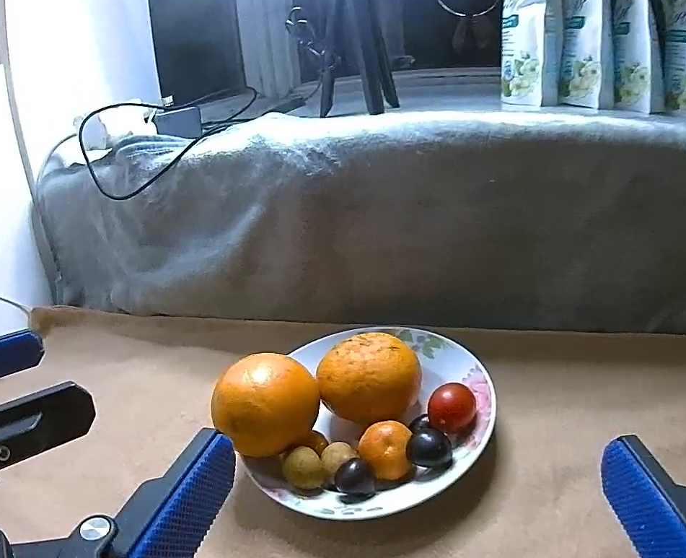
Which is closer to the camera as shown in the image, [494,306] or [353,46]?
[494,306]

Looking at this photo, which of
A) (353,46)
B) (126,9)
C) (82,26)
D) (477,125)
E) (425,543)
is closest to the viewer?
(425,543)

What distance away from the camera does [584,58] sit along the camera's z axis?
14.73 inches

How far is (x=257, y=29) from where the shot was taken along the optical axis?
101.0 cm

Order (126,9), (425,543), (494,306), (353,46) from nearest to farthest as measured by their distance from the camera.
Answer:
(425,543) → (494,306) → (353,46) → (126,9)

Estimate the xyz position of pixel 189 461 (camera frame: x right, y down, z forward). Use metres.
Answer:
(-0.037, 0.041, 0.093)

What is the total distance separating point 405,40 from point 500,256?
1.357m

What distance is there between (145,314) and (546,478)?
0.440 meters

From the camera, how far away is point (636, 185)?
0.261 meters

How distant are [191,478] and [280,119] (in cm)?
32.9

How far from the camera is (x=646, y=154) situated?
0.249 metres

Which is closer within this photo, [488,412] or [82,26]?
[488,412]

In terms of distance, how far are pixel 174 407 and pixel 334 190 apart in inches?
9.10

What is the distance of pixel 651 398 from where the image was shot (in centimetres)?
25.9

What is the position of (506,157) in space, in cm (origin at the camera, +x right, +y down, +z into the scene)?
(11.1, -8.7, 28.9)

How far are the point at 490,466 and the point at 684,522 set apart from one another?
0.212 m

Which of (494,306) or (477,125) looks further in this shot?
(494,306)

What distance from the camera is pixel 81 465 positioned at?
0.313 m

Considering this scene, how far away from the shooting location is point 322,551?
224 mm

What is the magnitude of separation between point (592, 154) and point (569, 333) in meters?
0.151

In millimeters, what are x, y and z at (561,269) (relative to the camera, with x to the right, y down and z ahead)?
(166, -9, 312)

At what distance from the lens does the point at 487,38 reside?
130.8 cm

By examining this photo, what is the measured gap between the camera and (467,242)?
328 mm
